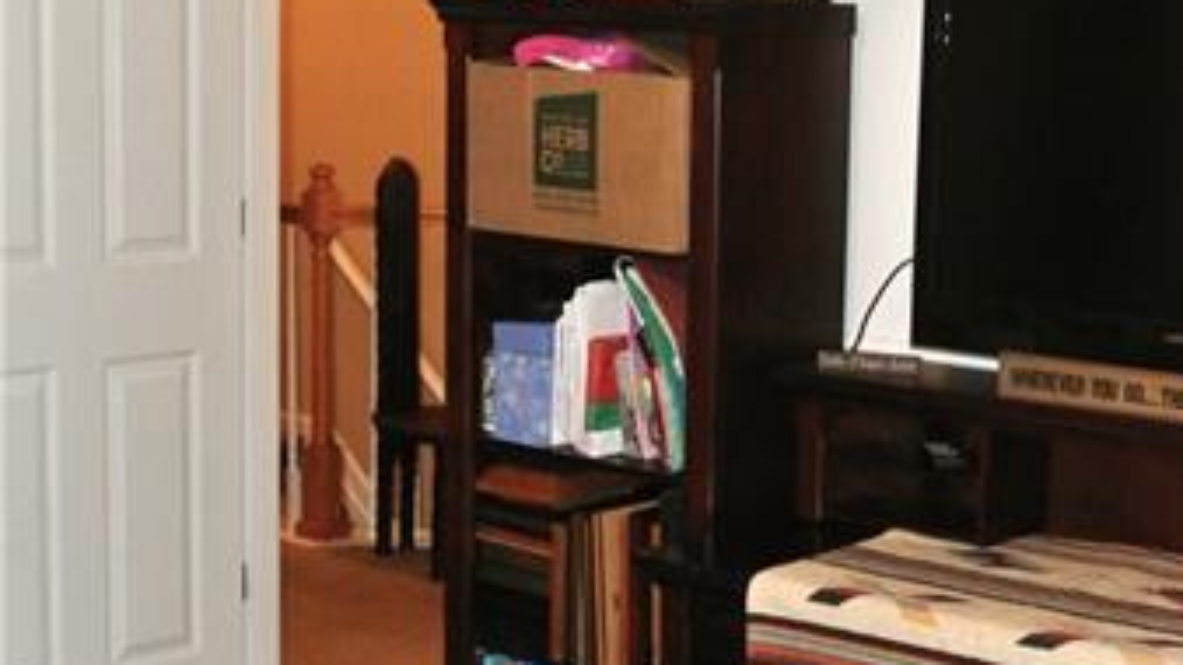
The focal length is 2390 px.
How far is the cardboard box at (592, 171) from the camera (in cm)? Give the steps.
Edges: (465, 158), (689, 158)
Actual size ≈ 35.0 cm
Apparent size = 689 - 465 = 224 px
Depth = focal length · actual size / apparent size = 2390 · 35.0 / 224 = 373.4 cm
